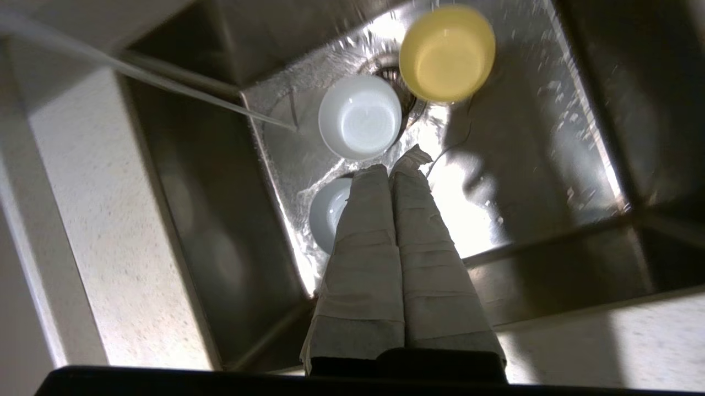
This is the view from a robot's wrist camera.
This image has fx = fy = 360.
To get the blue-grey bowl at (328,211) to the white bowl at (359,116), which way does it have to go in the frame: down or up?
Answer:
up
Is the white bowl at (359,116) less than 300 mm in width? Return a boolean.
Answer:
true
